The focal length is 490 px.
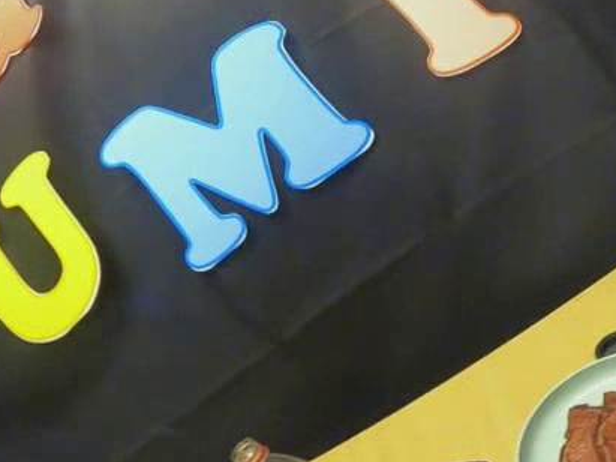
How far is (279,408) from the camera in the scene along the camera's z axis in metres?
0.775

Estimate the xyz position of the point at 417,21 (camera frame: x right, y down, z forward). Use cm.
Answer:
(14.4, -37.2, 67.0)

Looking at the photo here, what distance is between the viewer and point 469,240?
69.1cm

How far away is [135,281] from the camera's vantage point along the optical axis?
787 mm

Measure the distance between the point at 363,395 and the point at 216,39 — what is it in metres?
0.709

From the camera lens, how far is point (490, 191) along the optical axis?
0.675 metres

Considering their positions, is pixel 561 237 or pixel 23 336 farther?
pixel 23 336

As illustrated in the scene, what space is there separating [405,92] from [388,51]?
80 millimetres

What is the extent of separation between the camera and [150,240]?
2.551ft

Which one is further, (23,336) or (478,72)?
(23,336)

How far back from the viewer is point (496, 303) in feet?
2.284

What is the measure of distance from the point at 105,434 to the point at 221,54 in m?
0.790

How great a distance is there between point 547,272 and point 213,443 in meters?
0.673

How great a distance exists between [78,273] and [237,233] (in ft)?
1.028

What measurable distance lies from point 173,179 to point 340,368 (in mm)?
442

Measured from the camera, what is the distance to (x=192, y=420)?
79.8 cm

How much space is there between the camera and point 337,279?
2.406 ft

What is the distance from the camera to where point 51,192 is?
0.792 metres

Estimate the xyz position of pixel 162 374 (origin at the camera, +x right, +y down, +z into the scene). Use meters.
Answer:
(-0.267, 0.270, 0.796)

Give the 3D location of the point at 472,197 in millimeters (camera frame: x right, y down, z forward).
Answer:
(238, -61, 682)
